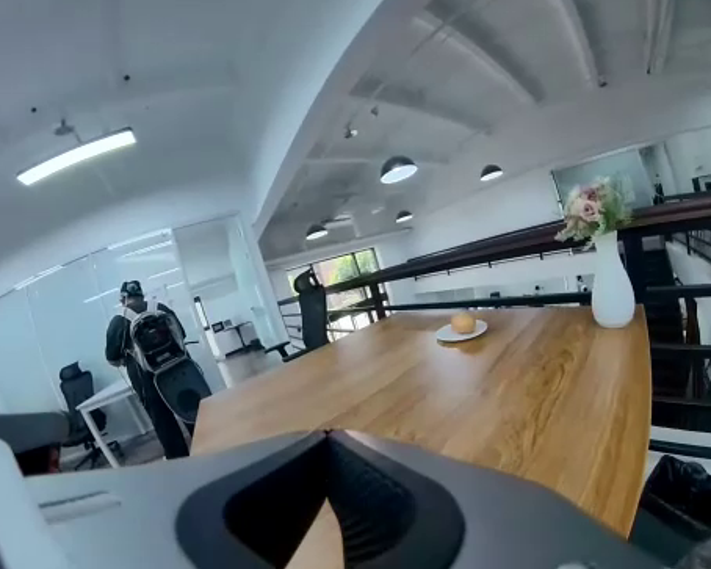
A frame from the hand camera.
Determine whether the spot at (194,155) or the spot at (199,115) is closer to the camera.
I'd say the spot at (199,115).
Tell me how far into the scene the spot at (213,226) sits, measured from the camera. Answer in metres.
About 3.04m from the camera.
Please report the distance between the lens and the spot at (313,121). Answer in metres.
It's 1.56m away.
